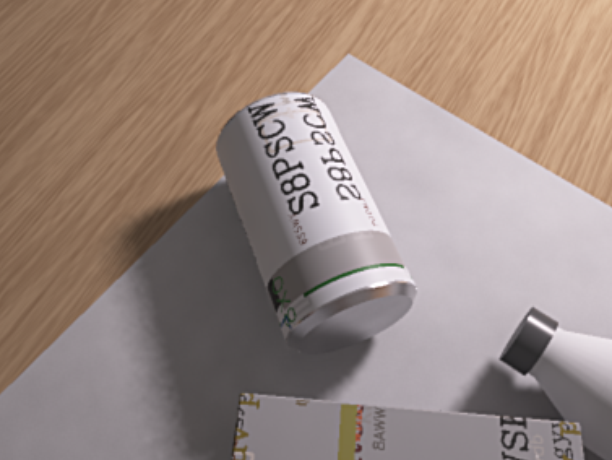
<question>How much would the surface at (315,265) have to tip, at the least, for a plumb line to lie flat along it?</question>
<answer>Approx. 68°</answer>
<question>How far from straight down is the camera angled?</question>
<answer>Approx. 28°</answer>
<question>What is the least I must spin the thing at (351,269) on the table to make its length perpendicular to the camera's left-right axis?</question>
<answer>Approx. 21°</answer>
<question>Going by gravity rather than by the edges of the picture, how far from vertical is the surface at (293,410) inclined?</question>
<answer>Approx. 90°</answer>
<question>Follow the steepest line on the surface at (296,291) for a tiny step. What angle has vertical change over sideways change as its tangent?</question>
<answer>Approx. 46°</answer>
